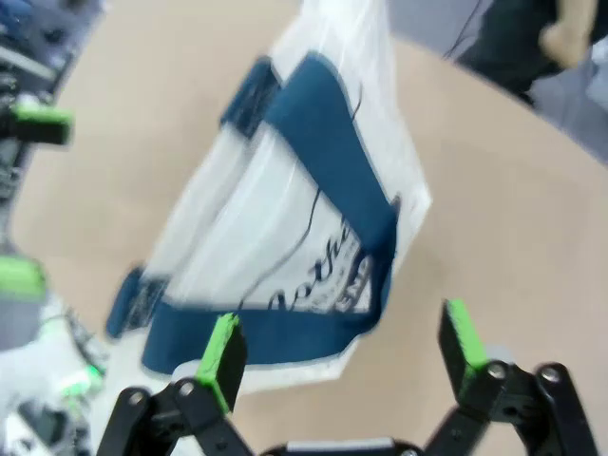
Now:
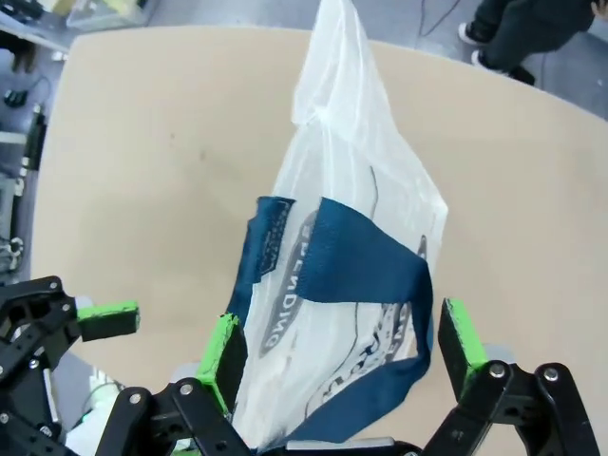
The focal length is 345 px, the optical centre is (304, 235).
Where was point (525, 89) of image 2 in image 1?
[530, 117]
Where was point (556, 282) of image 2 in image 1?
[526, 306]
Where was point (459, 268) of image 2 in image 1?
[432, 264]
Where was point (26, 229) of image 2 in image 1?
[26, 161]
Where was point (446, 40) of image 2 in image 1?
hidden
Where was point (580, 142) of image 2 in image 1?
[575, 177]
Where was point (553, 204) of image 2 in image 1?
[537, 228]
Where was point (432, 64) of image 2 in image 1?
[448, 73]
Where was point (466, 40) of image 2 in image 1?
hidden
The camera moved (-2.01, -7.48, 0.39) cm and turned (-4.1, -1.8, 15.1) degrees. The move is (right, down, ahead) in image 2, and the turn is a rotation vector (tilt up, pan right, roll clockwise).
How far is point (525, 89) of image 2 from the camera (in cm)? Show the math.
In image 1: (530, 117)
Lens distortion: too large to triangulate
Estimated depth ≈ 34.5 cm
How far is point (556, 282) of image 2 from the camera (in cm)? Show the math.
In image 1: (526, 306)
Lens distortion: too large to triangulate
Estimated depth ≈ 36.0 cm
